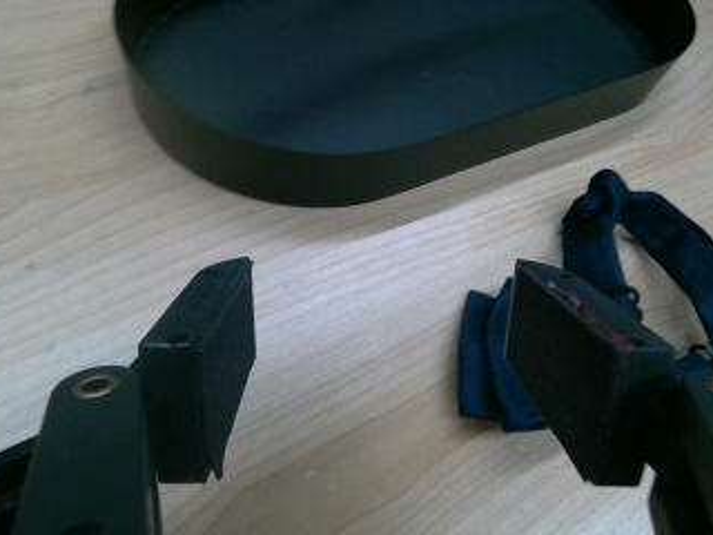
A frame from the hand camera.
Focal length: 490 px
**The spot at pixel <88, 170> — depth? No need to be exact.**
~18 centimeters.

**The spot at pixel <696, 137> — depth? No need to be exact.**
~26 centimeters.

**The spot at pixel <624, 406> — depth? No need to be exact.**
~7 centimeters.

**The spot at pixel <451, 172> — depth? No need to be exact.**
~21 centimeters.

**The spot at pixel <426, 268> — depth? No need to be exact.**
~18 centimeters.

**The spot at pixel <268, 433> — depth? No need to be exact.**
~14 centimeters.

